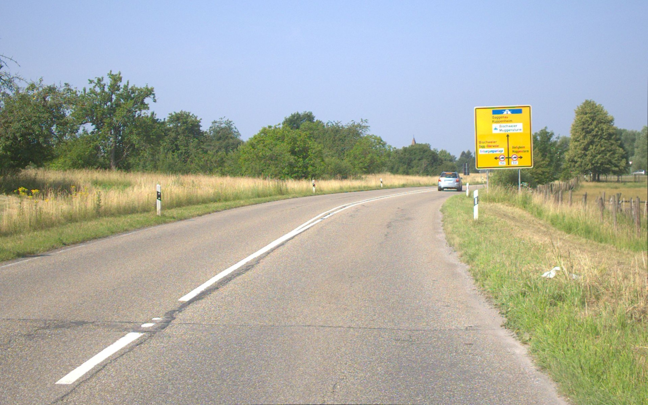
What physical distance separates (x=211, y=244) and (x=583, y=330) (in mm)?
14899

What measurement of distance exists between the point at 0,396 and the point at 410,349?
13.1 feet

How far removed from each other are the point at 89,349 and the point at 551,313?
15.2 feet

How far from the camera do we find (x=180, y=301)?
551 inches

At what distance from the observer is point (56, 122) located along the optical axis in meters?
47.9

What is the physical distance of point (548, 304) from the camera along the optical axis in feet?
40.1

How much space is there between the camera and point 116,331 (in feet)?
37.3

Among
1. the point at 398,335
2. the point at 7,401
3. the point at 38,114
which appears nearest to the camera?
the point at 7,401

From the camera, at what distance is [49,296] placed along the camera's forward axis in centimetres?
1426

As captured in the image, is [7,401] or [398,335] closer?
[7,401]

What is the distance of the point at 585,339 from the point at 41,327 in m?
5.30

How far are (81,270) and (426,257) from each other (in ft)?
23.2

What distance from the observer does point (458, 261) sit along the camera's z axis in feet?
69.4

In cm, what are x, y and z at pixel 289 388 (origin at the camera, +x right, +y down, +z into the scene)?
(-24, 138, 842)

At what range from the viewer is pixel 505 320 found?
42.3 feet

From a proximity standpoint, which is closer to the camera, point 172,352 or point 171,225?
point 172,352

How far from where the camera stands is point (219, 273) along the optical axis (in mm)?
17768

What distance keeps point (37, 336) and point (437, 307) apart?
5.23 meters

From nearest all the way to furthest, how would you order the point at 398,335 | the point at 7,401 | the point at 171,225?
1. the point at 7,401
2. the point at 398,335
3. the point at 171,225

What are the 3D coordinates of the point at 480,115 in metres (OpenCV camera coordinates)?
(8.76, -4.54, 63.82)

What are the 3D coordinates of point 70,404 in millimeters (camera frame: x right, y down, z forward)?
(-1667, 1356, 7659)

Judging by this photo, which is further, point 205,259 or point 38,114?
point 38,114

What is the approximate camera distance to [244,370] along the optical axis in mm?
9195
